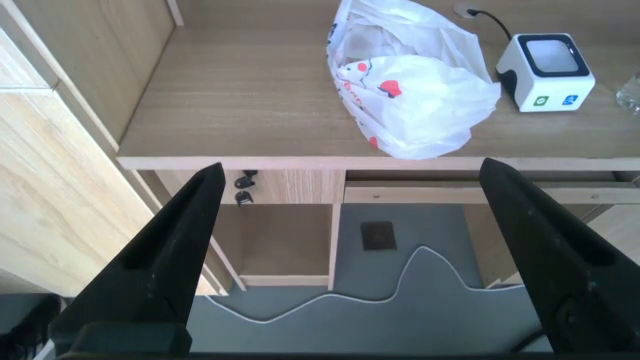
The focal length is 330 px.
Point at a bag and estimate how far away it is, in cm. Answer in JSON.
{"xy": [418, 91], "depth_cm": 37.1}
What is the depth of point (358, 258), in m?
1.07
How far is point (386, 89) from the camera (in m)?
0.38
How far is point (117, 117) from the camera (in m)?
0.45
